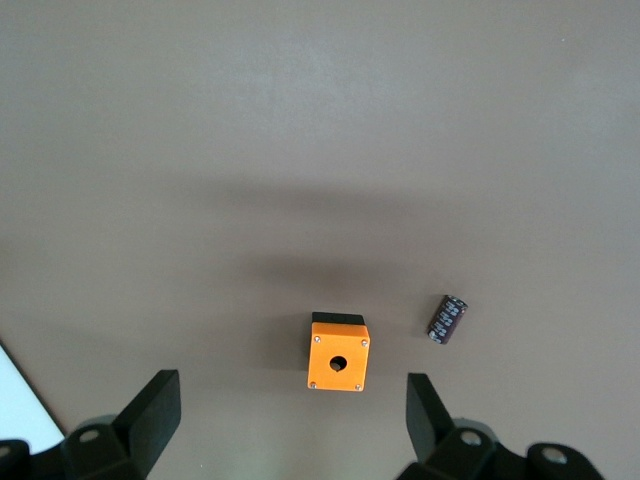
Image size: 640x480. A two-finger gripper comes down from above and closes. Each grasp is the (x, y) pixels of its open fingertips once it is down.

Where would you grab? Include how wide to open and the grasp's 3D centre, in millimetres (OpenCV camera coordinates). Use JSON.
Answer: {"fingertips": [[302, 348], [370, 352]], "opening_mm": 90, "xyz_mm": [19, 144, 512]}

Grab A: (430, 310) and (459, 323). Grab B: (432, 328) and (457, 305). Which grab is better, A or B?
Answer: A

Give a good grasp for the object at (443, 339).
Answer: [[424, 314], [465, 318]]

